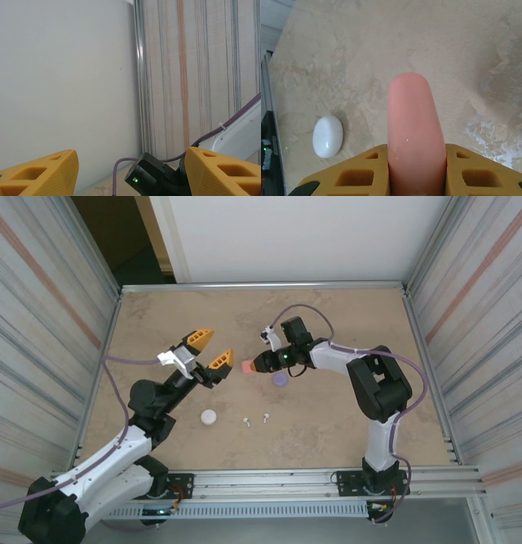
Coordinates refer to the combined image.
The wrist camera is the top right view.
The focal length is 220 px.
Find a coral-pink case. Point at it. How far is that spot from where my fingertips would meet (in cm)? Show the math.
Where the fingertips would meet: pixel (419, 156), depth ~ 9.4 cm
Coral-pink case: pixel (413, 139), depth ~ 7.6 cm
Ahead = object depth - fingertip depth = 7.6 - 9.4 = -1.8 cm
Right of the fingertips ~ -0.2 cm
Down from the fingertips ~ -1.2 cm
Distance = sqrt(ahead**2 + right**2 + down**2) = sqrt((-1.8)**2 + (-0.2)**2 + (-1.2)**2) = 2.2 cm
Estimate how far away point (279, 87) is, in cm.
46.6
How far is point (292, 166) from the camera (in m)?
0.35
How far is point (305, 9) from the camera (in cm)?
44.4
